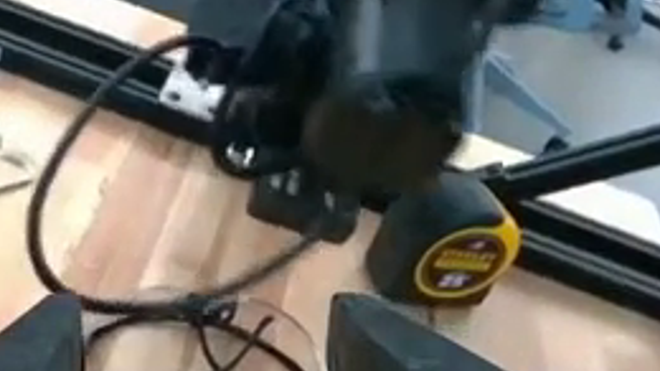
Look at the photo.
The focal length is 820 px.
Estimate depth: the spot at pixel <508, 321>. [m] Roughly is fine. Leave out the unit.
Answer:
0.60
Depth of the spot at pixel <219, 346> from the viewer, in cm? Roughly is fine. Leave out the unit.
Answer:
47
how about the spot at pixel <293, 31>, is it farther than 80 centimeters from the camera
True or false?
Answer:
False
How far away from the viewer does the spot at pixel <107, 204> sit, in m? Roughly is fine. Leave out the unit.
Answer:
0.53
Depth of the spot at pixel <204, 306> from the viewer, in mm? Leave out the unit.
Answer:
489
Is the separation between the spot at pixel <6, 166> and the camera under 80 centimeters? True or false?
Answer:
True
